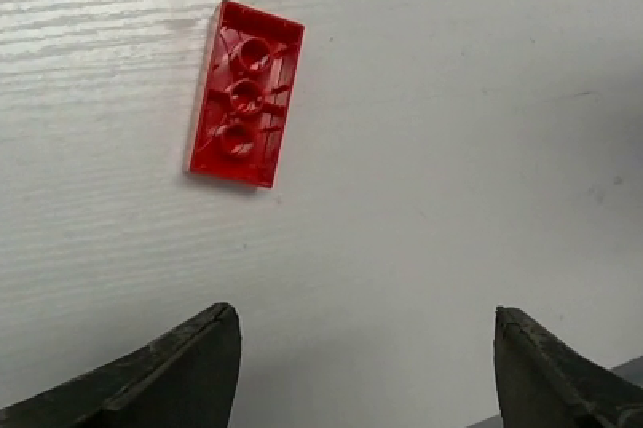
Input: is the red lego over 20 millimetres wide
Return a boolean.
Output: True
Input: How far does the camera sit from the red lego?
Output: I'd estimate 234 millimetres.
Input: In the real world, how long is the red lego?
Output: Around 64 millimetres, longest side.
